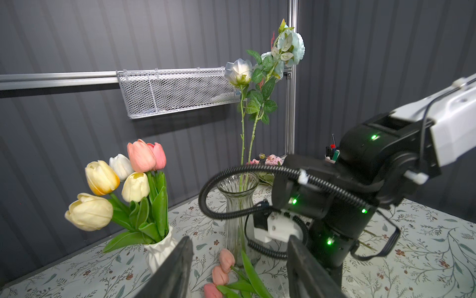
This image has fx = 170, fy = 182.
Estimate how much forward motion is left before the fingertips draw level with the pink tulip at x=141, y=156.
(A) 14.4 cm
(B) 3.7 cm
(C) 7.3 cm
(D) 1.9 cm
(A) 14.4 cm
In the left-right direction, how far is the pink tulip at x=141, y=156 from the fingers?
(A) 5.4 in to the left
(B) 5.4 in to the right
(A) 5.4 in to the left
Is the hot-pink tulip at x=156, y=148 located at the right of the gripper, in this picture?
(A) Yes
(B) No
(B) No
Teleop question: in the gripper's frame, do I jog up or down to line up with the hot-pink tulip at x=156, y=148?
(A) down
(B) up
(A) down
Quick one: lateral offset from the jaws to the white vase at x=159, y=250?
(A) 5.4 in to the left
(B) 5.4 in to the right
(A) 5.4 in to the left
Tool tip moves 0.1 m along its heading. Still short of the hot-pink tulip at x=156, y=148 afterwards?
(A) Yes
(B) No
(A) Yes
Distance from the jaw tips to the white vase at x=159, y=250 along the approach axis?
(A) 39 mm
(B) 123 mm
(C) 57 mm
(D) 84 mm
(B) 123 mm
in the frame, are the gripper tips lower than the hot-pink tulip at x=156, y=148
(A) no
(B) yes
(B) yes
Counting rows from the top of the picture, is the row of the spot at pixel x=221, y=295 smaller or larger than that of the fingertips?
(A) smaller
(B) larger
(B) larger
